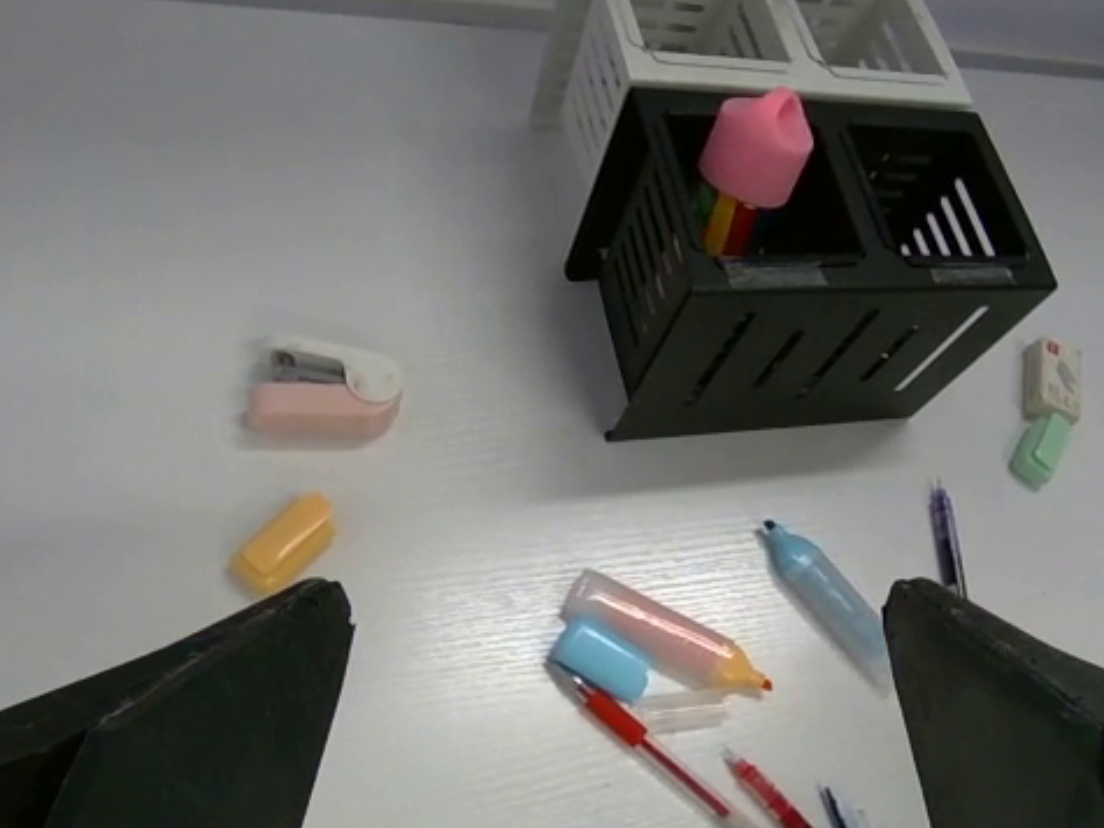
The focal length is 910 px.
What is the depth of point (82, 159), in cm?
43.7
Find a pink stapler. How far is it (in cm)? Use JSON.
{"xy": [324, 391], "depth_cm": 40.1}
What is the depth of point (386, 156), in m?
0.49
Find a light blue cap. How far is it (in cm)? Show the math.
Pixel: (600, 661)
Opposite edges: (561, 634), (648, 683)
Span in the image = √((648 − 561)² + (683 − 634)²) = 100 px
Actual span ≈ 4.4 cm
Depth = focal length × actual span / span in the image = 910 × 4.4 / 100 = 40.0 cm
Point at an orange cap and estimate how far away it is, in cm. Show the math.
Pixel: (284, 540)
Opposite edges: (244, 587), (329, 502)
Span in the image = √((329 − 244)² + (587 − 502)²) = 120 px
Actual span ≈ 4.9 cm
Depth = focal length × actual span / span in the image = 910 × 4.9 / 120 = 37.2 cm
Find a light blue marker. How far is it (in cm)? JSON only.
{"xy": [828, 591], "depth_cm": 45.6}
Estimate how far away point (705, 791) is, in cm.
39.9
